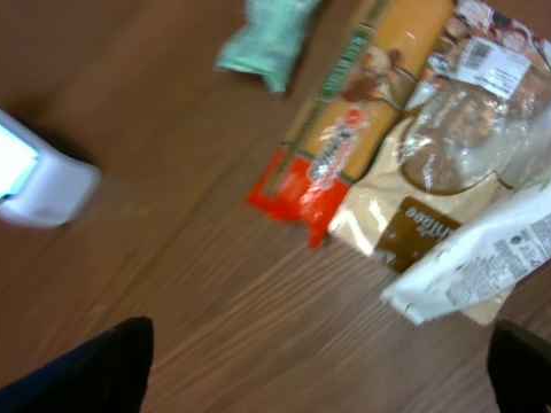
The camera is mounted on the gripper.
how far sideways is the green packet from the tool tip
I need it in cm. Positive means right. -5.9
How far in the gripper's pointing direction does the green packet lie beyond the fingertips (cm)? 32.9
